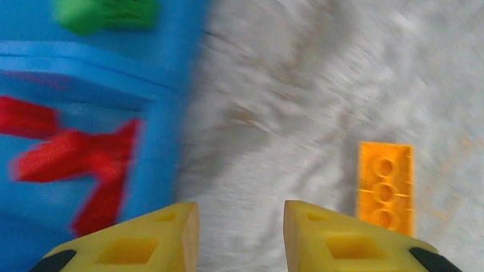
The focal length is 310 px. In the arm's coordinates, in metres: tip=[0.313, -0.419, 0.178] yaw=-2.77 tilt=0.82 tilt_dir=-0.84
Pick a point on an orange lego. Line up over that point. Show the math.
Orange lego: pixel (386, 163)
Going straight down, the gripper lands at: (314, 207)
Error right in the image: about 0.051 m
Error up in the image: about 0.027 m
Image right, in the arm's axes = (cos(yaw), sin(yaw)) = (cos(-2.77), sin(-2.77)) = (-0.932, -0.363)
Image up, in the arm's axes = (-sin(yaw), cos(yaw)) = (0.363, -0.932)
Move = error right * image right + error up * image up = 0.051 * (-0.932, -0.363) + 0.027 * (0.363, -0.932) = (-0.038, -0.044) m
Target = tip + move = (0.313, -0.419) + (-0.038, -0.044) = (0.275, -0.463) m
Distance to move = sqrt((-0.038)^2 + (-0.044)^2) = 0.058 m
Already lined up (within 0.02 m)? 0.058 >= 0.02, so no
